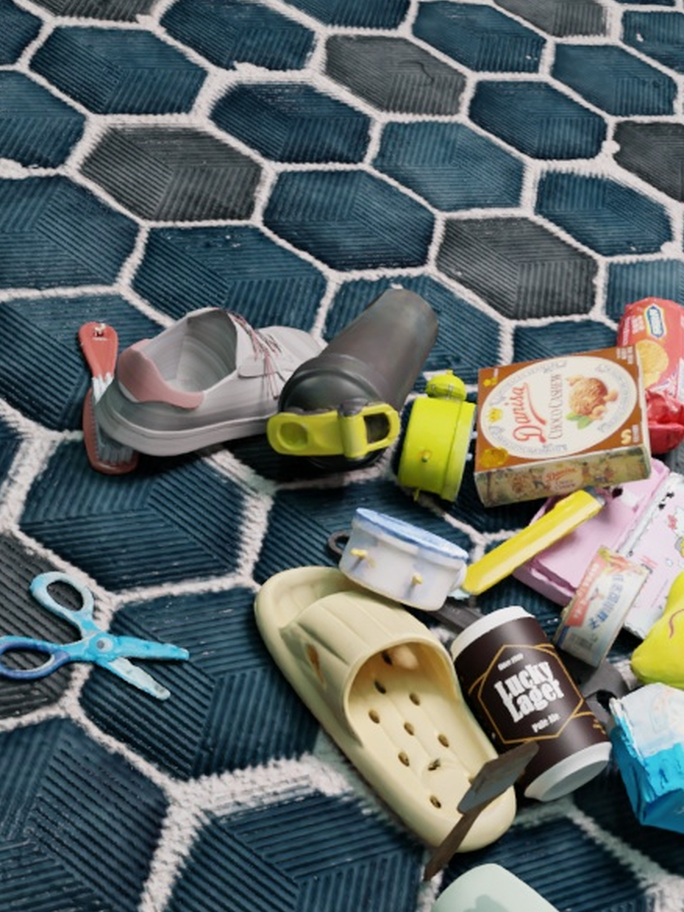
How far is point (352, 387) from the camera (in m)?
1.140
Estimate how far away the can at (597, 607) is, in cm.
109.0
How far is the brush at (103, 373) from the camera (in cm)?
114.8
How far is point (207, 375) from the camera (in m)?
1.101
